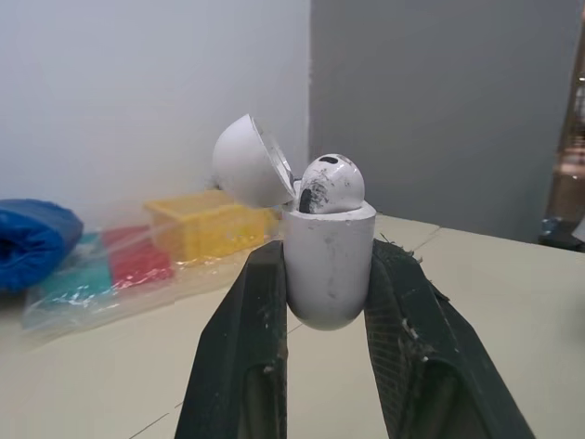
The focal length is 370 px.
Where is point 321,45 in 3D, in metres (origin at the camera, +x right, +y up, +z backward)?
(0.068, 0.410, -0.847)

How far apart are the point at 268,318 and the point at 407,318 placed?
0.081ft

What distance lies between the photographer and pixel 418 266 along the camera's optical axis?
0.254 feet

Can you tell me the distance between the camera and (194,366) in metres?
0.06

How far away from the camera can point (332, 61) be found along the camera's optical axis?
0.84m

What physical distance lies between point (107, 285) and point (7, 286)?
0.10 meters

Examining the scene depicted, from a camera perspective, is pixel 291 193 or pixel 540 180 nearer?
pixel 291 193

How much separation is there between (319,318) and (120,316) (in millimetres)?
348

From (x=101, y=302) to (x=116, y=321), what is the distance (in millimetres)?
47

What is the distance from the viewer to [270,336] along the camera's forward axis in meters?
0.06

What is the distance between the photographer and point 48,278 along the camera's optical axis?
41.9cm

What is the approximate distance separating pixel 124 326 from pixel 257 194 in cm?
33.2

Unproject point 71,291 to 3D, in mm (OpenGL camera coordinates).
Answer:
(-245, -80, -397)

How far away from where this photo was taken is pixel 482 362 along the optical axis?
0.197 feet

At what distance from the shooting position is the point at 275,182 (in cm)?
7.6

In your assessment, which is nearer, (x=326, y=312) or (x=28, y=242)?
(x=326, y=312)

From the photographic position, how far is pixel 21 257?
38.6 cm

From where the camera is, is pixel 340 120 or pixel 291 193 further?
pixel 340 120

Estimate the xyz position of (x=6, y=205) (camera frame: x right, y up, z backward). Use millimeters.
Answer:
(-322, 16, -404)

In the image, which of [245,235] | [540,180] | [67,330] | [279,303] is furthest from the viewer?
[540,180]

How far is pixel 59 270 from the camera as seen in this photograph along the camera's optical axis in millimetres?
435

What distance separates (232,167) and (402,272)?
0.04 m

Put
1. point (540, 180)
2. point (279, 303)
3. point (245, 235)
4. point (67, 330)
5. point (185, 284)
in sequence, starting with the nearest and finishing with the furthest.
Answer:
point (279, 303) < point (67, 330) < point (185, 284) < point (245, 235) < point (540, 180)
